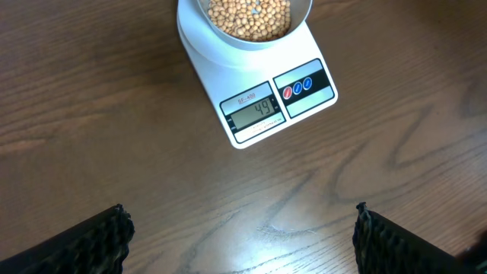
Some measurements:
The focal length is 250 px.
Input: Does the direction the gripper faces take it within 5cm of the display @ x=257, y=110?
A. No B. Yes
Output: B
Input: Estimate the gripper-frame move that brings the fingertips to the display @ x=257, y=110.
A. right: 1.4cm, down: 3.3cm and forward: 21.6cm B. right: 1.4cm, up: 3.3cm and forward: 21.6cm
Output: A
